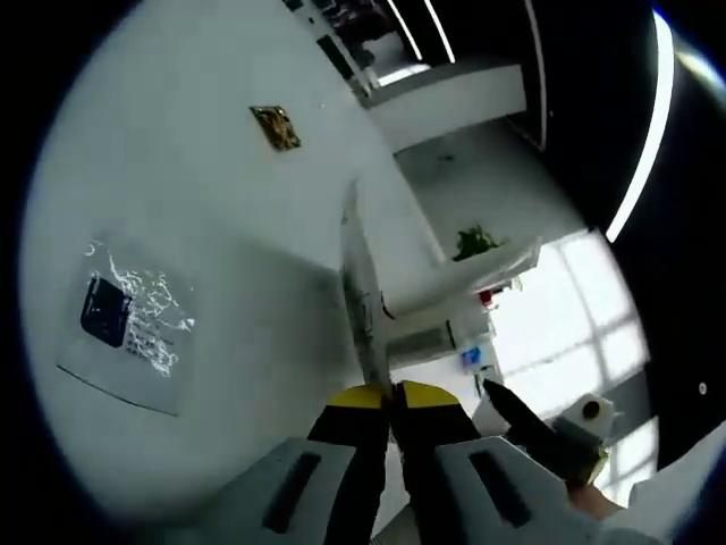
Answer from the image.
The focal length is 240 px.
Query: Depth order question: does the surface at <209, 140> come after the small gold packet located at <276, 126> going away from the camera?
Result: no
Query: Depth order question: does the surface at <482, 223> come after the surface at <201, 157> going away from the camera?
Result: yes
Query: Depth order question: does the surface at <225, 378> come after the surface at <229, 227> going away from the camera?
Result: no
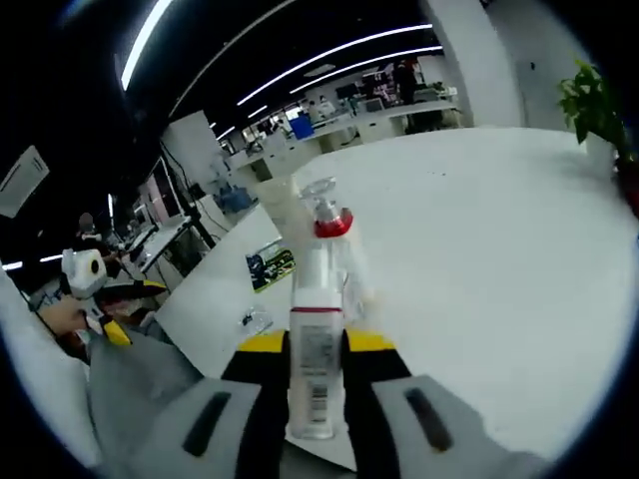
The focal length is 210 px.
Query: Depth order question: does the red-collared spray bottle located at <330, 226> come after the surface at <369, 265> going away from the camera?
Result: no
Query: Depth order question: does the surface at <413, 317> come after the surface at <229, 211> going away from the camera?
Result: no
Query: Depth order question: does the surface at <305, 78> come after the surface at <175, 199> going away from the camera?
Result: yes
